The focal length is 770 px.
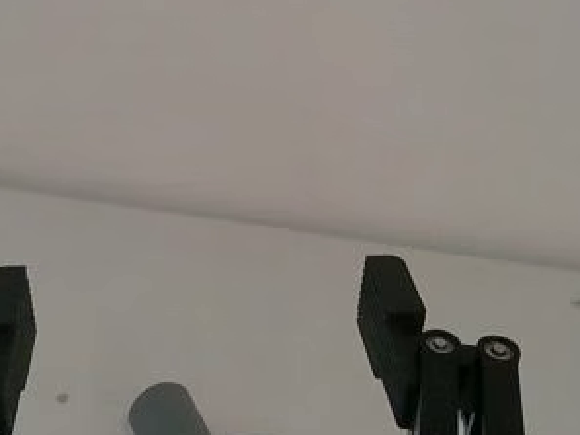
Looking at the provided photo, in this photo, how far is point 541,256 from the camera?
462 mm

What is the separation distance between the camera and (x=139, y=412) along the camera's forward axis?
298 millimetres

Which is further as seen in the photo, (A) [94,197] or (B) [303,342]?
(A) [94,197]

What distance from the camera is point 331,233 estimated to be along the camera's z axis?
0.468 meters

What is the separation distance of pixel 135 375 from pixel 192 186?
5.80 inches

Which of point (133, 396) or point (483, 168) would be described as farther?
point (483, 168)

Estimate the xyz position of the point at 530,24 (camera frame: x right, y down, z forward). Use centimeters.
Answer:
(11.4, -9.3, 38.8)

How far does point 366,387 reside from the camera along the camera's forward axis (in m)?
0.366

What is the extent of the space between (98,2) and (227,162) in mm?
118

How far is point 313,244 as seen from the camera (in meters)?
0.452

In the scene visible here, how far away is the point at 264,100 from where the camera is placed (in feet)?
1.398

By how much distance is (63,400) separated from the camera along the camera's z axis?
1.089ft

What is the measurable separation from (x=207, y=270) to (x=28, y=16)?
0.576 ft

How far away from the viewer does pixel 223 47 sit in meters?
0.412

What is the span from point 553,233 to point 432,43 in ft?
0.437

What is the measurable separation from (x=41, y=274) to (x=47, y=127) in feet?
0.342

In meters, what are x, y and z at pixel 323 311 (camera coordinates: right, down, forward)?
(0.016, 0.048, 0.406)

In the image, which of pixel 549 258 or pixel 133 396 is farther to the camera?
pixel 549 258

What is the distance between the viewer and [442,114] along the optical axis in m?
0.419

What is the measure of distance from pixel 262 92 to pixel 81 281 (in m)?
0.143

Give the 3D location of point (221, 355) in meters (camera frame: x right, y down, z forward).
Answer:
(-0.033, 0.066, 0.369)
